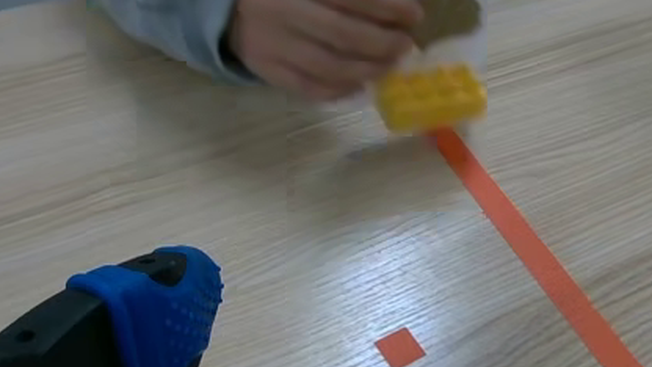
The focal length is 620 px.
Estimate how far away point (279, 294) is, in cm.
34.3
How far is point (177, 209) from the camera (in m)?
0.372
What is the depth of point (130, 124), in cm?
41.0
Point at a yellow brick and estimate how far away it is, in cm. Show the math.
Location: (441, 96)
Edge pixels: (377, 106), (484, 92)
Size in the image = √((484 − 377)² + (106 − 92)²) = 108 px
Actual size ≈ 6.9 cm
Distance = focal length × actual size / size in the image = 620 × 6.9 / 108 = 39.6 cm
